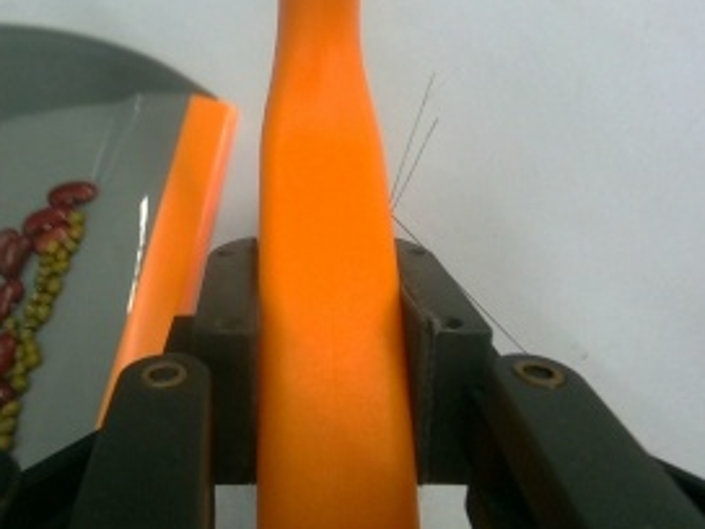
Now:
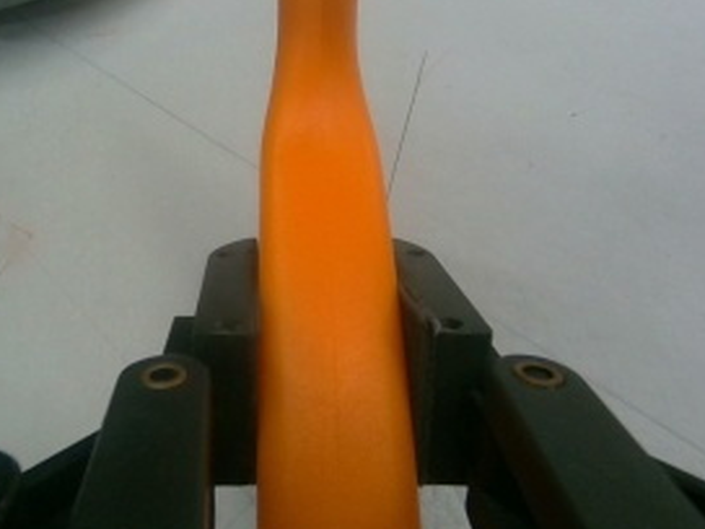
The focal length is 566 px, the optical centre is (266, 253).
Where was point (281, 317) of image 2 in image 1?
moved
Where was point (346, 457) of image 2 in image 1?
moved
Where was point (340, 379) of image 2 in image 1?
moved
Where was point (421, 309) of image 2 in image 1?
on the gripper
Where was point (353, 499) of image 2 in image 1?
moved
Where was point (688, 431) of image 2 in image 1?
out of view
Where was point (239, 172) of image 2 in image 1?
out of view
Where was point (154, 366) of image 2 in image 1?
on the gripper
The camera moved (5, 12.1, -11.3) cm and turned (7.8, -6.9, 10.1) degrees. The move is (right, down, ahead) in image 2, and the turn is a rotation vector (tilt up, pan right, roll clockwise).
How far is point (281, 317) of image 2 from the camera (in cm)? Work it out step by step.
Same point in image 1: it moved, so can't triangulate
Depth ≈ 8.5 cm
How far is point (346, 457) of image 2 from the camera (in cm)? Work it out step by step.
Same point in image 1: it moved, so can't triangulate
Depth ≈ 7.5 cm
